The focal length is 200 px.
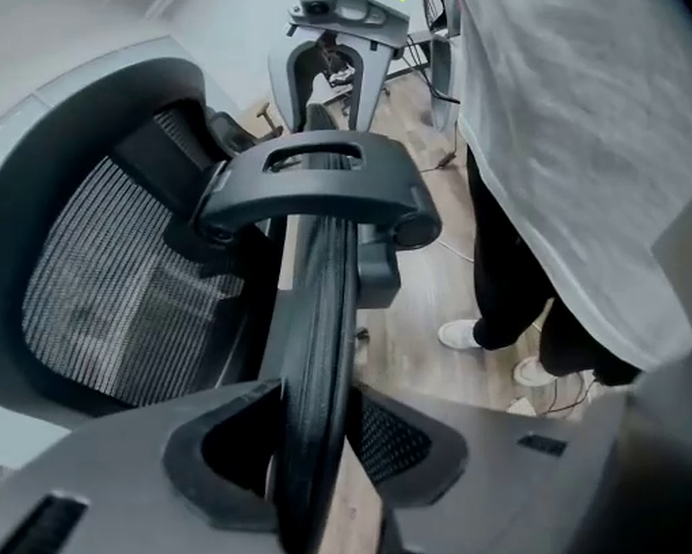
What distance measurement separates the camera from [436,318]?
34.77 inches

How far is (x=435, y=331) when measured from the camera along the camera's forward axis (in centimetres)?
85.8

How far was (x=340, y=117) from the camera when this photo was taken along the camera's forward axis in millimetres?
2301

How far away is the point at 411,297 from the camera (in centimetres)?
97.1

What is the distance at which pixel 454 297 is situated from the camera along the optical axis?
904 millimetres

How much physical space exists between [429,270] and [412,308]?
217 millimetres

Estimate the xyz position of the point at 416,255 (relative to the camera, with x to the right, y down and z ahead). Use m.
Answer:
(0.373, -0.115, 1.073)

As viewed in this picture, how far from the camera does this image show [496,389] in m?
0.640

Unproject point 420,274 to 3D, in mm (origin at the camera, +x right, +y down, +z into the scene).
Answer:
(372, -15, 1012)

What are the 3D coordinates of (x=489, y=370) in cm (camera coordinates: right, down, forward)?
(56.8, 35.1, 68.5)

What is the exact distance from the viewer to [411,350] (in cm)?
85.4

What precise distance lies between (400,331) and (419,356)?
0.469 feet

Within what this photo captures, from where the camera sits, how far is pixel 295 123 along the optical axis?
0.165m

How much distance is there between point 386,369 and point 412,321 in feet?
0.793

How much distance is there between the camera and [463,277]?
0.933 metres
